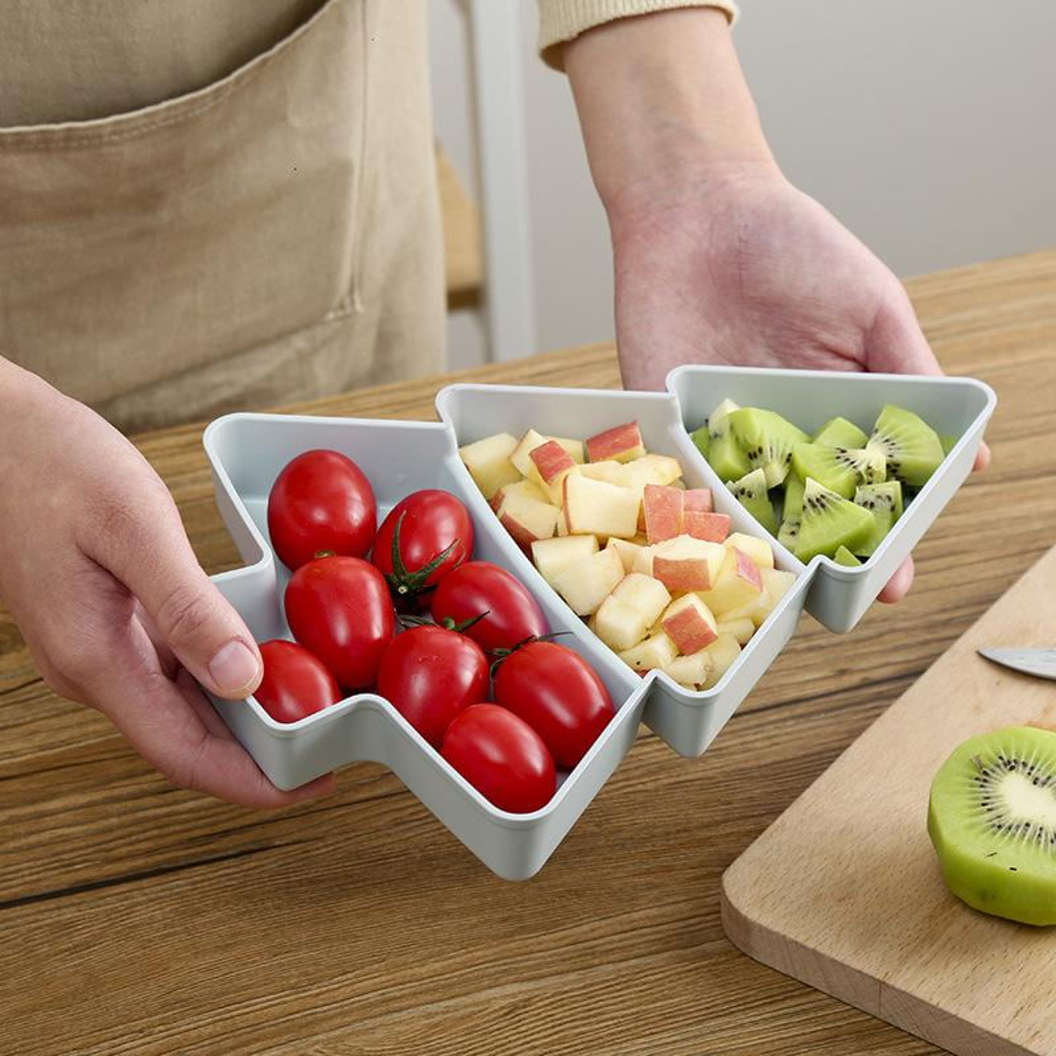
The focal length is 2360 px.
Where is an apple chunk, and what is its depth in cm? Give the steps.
Pixel: (687, 562)
Opposite edges: (652, 565), (725, 559)
Size in the image = √((725 - 652)² + (565 - 559)²) = 73 px
Real size ≈ 2.3 cm
Distance = focal length × real size / size in the image = 2360 × 2.3 / 73 = 74.4 cm
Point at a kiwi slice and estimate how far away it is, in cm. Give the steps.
Pixel: (840, 466)
Opposite edges: (792, 462), (886, 470)
Size in the image = √((886 - 792)² + (470 - 462)²) = 94 px
Real size ≈ 3.1 cm
Distance = focal length × real size / size in the image = 2360 × 3.1 / 94 = 77.8 cm
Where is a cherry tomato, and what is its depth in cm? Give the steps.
Pixel: (342, 617)
Opposite edges: (318, 557), (370, 684)
Size in the image = √((370 - 318)² + (684 - 557)²) = 137 px
Real size ≈ 4.2 cm
Distance = focal length × real size / size in the image = 2360 × 4.2 / 137 = 72.4 cm
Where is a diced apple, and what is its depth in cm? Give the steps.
Pixel: (598, 507)
Opposite edges: (564, 493), (636, 524)
Size in the image = √((636 - 564)² + (524 - 493)²) = 78 px
Real size ≈ 2.6 cm
Distance = focal length × real size / size in the image = 2360 × 2.6 / 78 = 78.7 cm
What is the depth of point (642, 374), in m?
0.92
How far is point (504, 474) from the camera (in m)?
0.80
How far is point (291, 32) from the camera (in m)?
0.95
